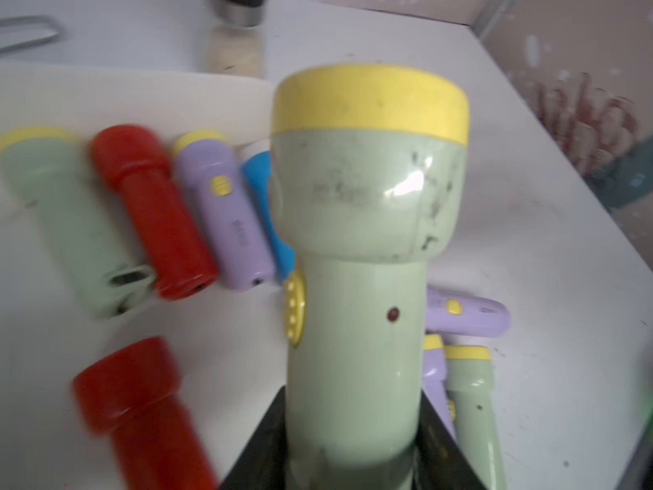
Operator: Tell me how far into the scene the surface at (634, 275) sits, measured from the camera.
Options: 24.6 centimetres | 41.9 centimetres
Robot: 41.9 centimetres
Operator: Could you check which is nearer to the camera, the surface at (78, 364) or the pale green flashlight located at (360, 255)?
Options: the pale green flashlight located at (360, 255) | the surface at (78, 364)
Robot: the pale green flashlight located at (360, 255)
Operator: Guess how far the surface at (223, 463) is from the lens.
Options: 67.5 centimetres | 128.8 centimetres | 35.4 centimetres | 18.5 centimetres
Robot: 18.5 centimetres
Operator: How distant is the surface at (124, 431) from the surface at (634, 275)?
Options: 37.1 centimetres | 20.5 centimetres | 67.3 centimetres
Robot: 67.3 centimetres
